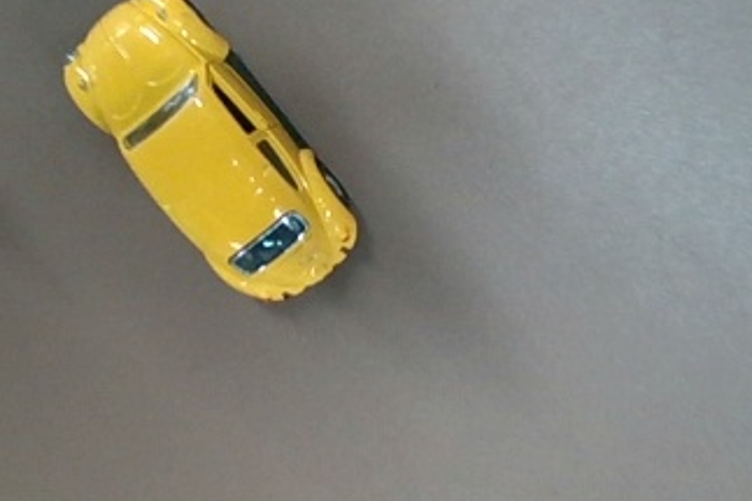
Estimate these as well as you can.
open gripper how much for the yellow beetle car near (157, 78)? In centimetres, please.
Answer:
around 4.4cm
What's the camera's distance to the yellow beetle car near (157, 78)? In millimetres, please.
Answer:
around 244mm
